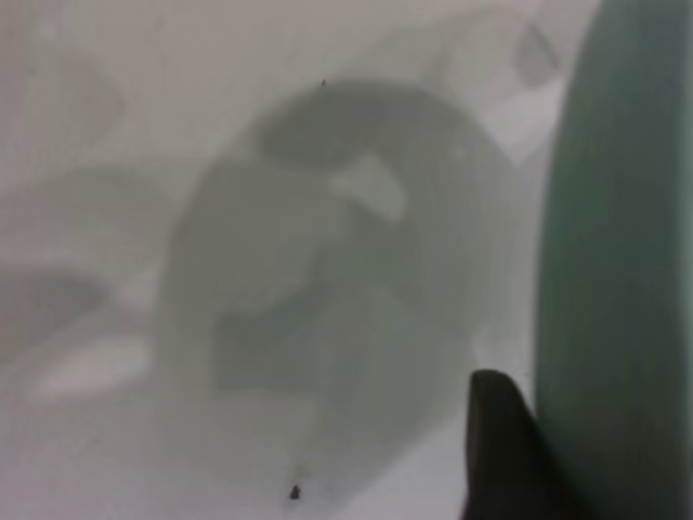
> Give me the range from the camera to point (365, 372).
around 246 millimetres
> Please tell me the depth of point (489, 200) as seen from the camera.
around 290 millimetres
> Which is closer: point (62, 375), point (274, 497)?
point (62, 375)
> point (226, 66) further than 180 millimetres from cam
yes
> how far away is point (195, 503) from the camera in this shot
around 208 millimetres
